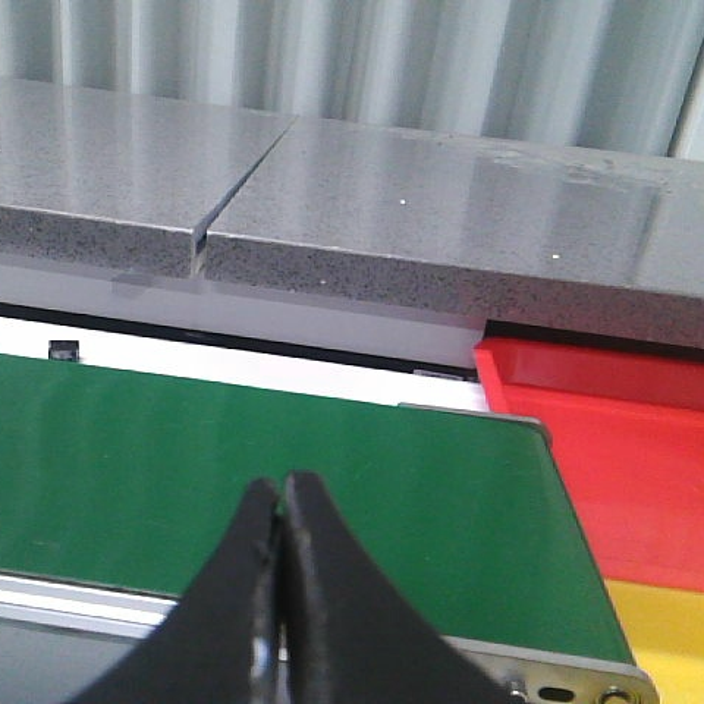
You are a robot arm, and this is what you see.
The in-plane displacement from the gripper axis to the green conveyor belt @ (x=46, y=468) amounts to 0.102 meters left and 0.089 meters down.
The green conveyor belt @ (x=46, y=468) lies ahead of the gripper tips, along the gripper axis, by 0.168 meters.
